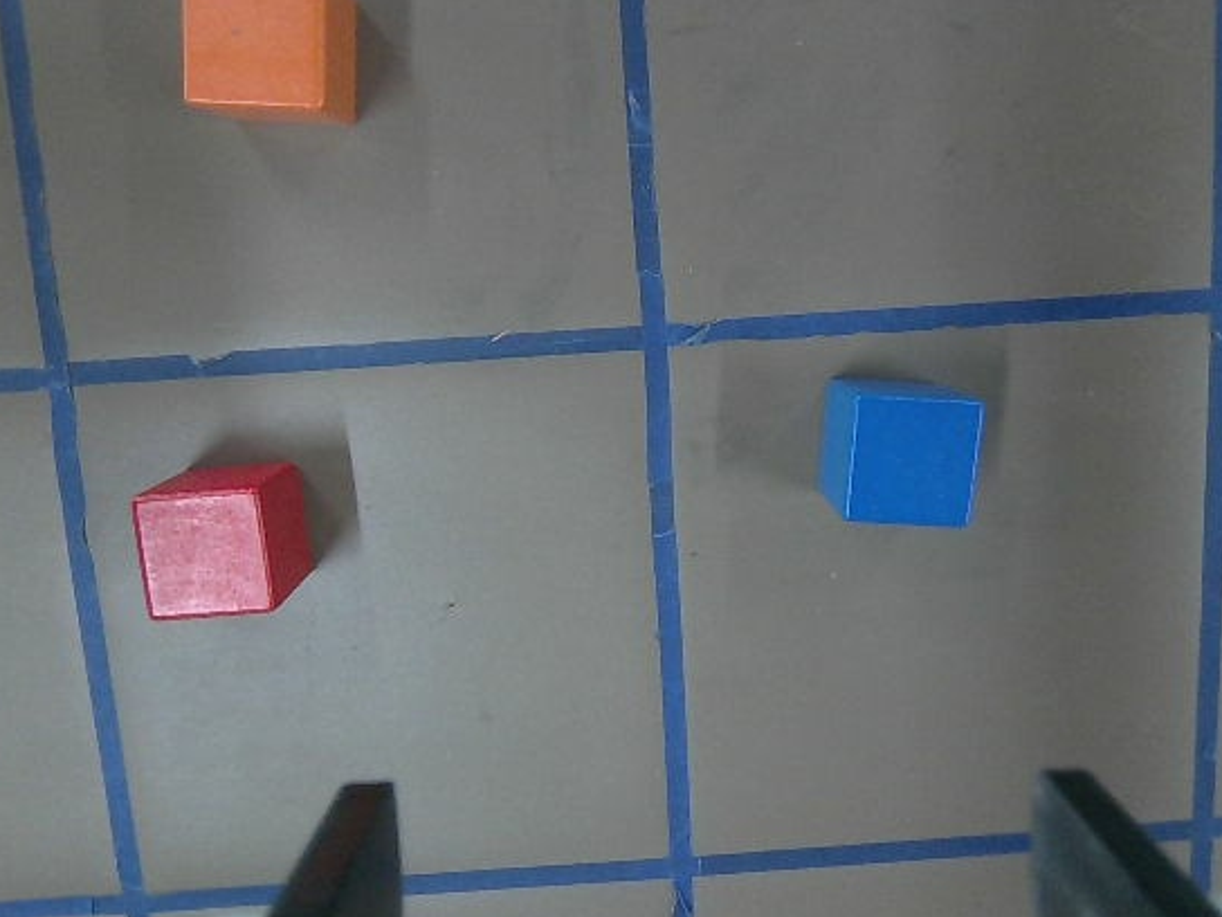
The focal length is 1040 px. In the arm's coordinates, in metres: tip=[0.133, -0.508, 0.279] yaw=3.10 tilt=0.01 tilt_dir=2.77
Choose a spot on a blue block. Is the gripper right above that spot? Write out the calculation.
Blue block: pixel (899, 439)
Going straight down, the gripper lands at: (653, 496)
Offset right in the picture ≈ 0.091 m
Offset up in the picture ≈ 0.029 m
Picture right, in the arm's axes = (cos(yaw), sin(yaw)) = (cos(3.10), sin(3.10)) = (-0.999, 0.042)
Picture up, in the arm's axes = (-sin(yaw), cos(yaw)) = (-0.042, -0.999)
Move = offset right * picture right + offset up * picture up = 0.091 * (-0.999, 0.042) + 0.029 * (-0.042, -0.999) = (-0.092, -0.025) m
Target = tip + move = (0.133, -0.508) + (-0.092, -0.025) = (0.041, -0.533) m
Length of the move = sqrt((-0.092)^2 + (-0.025)^2) = 0.095 m
Lined up (within 0.02 m)? 0.095 >= 0.02, so no
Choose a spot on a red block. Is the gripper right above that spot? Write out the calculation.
Red block: pixel (225, 547)
Going straight down, the gripper lands at: (653, 496)
Offset right in the picture ≈ -0.161 m
Offset up in the picture ≈ -0.007 m
Picture right, in the arm's axes = (cos(yaw), sin(yaw)) = (cos(3.10), sin(3.10)) = (-0.999, 0.042)
Picture up, in the arm's axes = (-sin(yaw), cos(yaw)) = (-0.042, -0.999)
Move = offset right * picture right + offset up * picture up = -0.161 * (-0.999, 0.042) + (-0.007) * (-0.042, -0.999) = (0.161, 0.000) m
Target = tip + move = (0.133, -0.508) + (0.161, 0.000) = (0.294, -0.508) m
Length of the move = sqrt(0.161^2 + 0.000^2) = 0.161 m
Lined up (within 0.02 m)? 0.161 >= 0.02, so no
